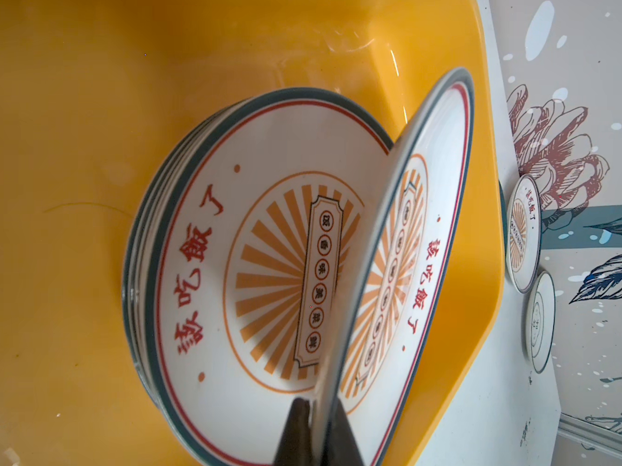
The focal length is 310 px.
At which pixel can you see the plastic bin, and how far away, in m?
[14,106], 0.114 m

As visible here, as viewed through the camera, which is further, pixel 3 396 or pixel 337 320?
pixel 3 396

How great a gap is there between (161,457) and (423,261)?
0.554ft

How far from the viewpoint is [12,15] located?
0.112 m

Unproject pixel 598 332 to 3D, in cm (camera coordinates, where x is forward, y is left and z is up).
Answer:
(64.6, -60.0, -19.5)

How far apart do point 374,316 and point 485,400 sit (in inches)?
16.60

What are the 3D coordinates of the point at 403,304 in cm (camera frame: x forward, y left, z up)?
(18.0, -5.3, -3.8)

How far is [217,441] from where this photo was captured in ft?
0.415

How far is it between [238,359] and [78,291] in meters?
0.071

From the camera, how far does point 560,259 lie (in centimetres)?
59.8

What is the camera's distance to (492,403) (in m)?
0.471

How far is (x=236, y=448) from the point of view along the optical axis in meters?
0.132

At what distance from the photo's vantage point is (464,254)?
0.280 metres

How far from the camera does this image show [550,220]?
564 mm

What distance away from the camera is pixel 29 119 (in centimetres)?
11.7

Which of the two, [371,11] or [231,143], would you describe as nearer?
[231,143]

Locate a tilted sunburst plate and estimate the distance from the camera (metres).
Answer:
(415, 231), 0.161 metres

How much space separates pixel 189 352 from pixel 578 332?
0.853 metres

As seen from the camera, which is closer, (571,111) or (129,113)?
(129,113)
